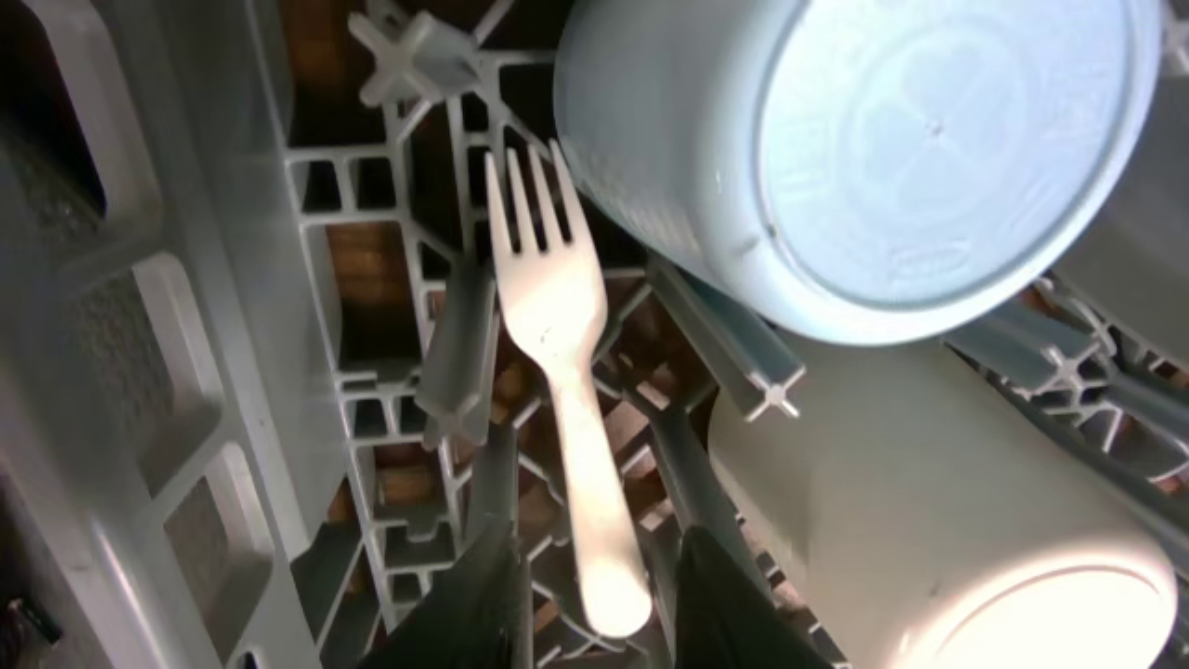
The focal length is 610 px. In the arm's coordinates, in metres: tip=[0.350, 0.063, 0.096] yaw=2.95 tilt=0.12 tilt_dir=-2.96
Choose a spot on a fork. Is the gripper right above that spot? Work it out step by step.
Fork: pixel (547, 277)
Going straight down, the gripper lands at: (561, 379)
Error right in the image ~ -0.003 m
Error up in the image ~ 0.027 m
Image right, in the arm's axes = (cos(yaw), sin(yaw)) = (cos(2.95), sin(2.95)) = (-0.982, 0.190)
Image up, in the arm's axes = (-sin(yaw), cos(yaw)) = (-0.190, -0.982)
Move = error right * image right + error up * image up = -0.003 * (-0.982, 0.190) + 0.027 * (-0.190, -0.982) = (-0.002, -0.027) m
New position = tip + move = (0.350, 0.063) + (-0.002, -0.027) = (0.348, 0.036) m
Length of the move = sqrt((-0.002)**2 + (-0.027)**2) = 0.027 m
Lined up (within 0.02 m)? 0.027 >= 0.02, so no
